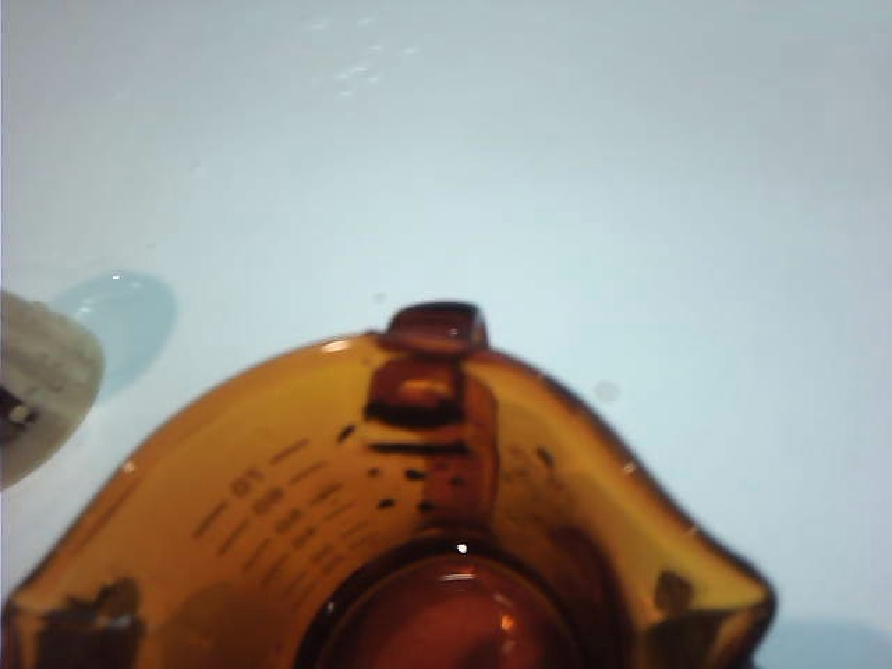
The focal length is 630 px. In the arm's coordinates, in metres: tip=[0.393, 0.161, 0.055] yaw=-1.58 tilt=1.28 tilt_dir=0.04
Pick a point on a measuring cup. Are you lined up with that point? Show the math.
Measuring cup: pixel (317, 498)
Going straight down, the gripper lands at: (409, 603)
Gap right in the picture ≈ -0.006 m
Gap up in the picture ≈ 0.004 m
Picture right, in the arm's axes = (cos(yaw), sin(yaw)) = (cos(-1.58), sin(-1.58)) = (-0.009, -1.000)
Picture up, in the arm's axes = (-sin(yaw), cos(yaw)) = (1.000, -0.009)
Move = gap right × picture right + gap up × picture up = -0.006 × (-0.009, -1.000) + 0.004 × (1.000, -0.009) = (0.004, 0.006) m
New position = tip + move = (0.393, 0.161) + (0.004, 0.006) = (0.397, 0.167) m
Length of the move = √(0.004² + 0.006²) = 0.007 m
Lined up (within 0.02 m)? 0.007 < 0.02, so yes
